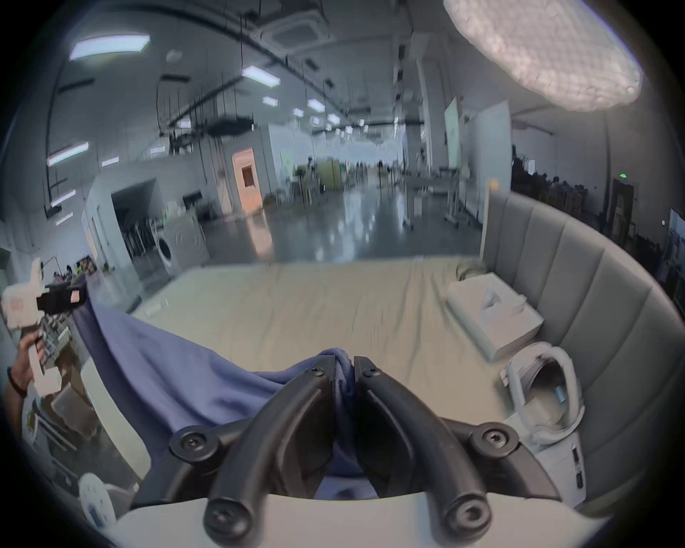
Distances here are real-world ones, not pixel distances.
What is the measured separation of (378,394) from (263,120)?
8360 mm

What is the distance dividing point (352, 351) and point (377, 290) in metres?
0.298

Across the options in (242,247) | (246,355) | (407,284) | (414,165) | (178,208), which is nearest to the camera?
(246,355)

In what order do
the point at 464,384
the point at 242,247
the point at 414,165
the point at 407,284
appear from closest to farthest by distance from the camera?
the point at 464,384 → the point at 407,284 → the point at 242,247 → the point at 414,165

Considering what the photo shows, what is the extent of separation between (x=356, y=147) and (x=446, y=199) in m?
3.509

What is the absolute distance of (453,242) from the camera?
88.58 inches

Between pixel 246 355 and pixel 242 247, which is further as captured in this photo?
pixel 242 247

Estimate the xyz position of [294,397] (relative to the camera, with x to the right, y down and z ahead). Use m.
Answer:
(-0.018, 0.047, 0.067)

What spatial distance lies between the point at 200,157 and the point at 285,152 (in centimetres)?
332.7

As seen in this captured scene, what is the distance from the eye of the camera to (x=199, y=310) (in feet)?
2.563

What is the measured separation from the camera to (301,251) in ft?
8.485

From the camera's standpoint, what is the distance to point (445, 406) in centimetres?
34.5

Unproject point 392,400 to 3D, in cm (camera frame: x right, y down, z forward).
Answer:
(1.9, 4.8, 6.6)

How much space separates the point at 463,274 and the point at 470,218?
3.068 metres

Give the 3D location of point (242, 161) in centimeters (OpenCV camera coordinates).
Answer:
(-362.1, -406.7, 605.9)

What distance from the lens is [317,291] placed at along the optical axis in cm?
81.4

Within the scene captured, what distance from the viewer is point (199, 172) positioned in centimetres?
570.7

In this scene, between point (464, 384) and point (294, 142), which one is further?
point (294, 142)

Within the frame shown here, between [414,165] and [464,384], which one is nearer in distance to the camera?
[464,384]

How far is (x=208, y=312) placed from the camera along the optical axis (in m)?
0.753

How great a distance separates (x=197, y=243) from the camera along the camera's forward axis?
244.2cm

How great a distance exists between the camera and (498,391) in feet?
1.090

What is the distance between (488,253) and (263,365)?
1.003 meters
